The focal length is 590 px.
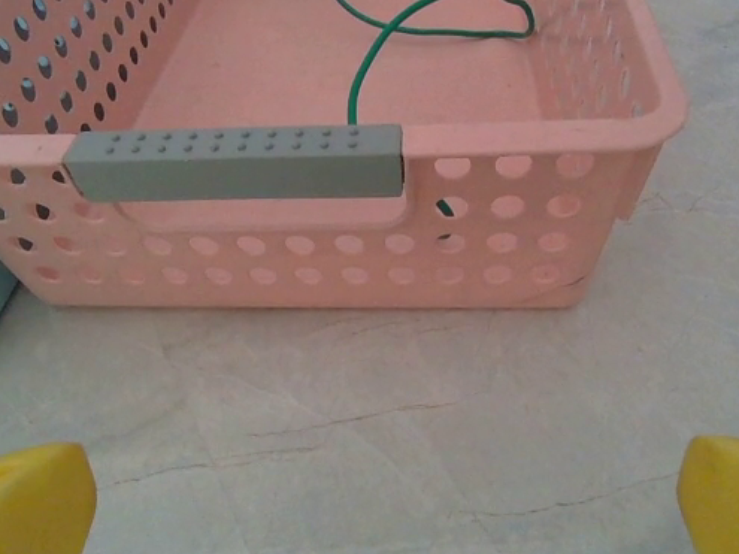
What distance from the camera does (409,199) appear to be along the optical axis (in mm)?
142

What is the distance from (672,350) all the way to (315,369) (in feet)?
0.370

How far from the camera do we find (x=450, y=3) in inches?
12.65

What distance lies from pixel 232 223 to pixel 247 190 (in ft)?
0.077

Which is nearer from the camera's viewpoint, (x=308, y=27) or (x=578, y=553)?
(x=578, y=553)

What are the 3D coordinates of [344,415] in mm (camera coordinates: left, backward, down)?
(8, -180, 42)

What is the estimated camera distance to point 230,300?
0.199 m

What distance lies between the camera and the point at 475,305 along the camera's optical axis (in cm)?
19.2

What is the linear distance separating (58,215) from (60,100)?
0.321 feet

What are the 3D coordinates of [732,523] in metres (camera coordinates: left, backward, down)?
(-0.050, -0.082, 0.034)

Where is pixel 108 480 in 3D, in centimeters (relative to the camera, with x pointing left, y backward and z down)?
(7.7, -17.5, 6.0)

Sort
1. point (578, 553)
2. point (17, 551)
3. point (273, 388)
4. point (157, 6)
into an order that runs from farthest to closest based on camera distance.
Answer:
1. point (157, 6)
2. point (273, 388)
3. point (578, 553)
4. point (17, 551)

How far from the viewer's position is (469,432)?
0.174 metres

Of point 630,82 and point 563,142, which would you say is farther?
point 630,82

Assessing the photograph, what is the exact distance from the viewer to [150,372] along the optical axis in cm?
19.7

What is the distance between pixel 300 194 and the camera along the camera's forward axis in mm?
139

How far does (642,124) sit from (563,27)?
0.393 feet

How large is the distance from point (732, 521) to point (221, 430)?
139mm

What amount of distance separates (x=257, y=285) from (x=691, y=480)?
0.132 meters

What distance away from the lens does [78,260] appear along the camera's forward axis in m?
0.181

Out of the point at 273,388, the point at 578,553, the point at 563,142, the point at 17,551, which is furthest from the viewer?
the point at 273,388

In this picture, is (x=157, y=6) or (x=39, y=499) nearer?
(x=39, y=499)

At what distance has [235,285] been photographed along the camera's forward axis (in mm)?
189
